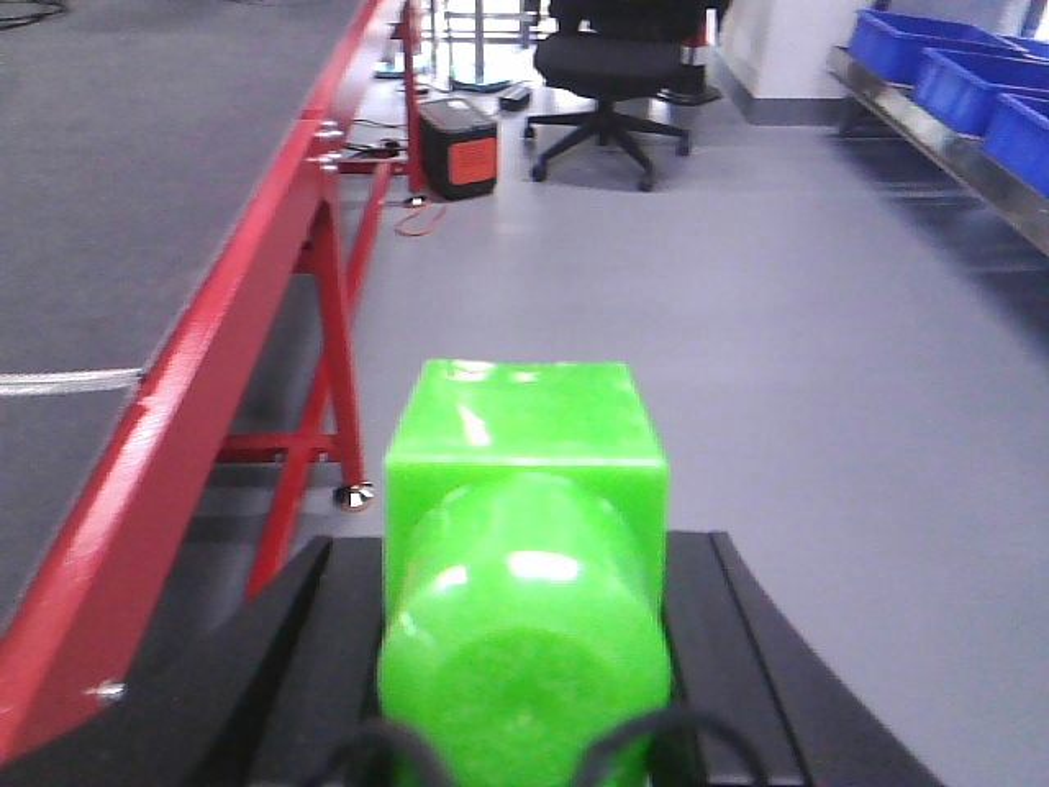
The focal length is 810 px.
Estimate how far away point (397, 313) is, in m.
2.195
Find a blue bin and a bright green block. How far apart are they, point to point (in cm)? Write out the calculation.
Blue bin: at (887, 41), depth ≈ 265.9 cm
Bright green block: at (522, 646), depth ≈ 8.1 cm
Gap across the image ≈ 164.5 cm
Depth gap = 265.9 - 8.1 = 257.8 cm
Straight-line distance = sqrt(gap across the image^2 + depth gap^2) = sqrt(164.5^2 + 257.8^2) = 305.8 cm
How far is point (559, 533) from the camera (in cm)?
8.8
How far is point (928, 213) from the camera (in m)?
2.703
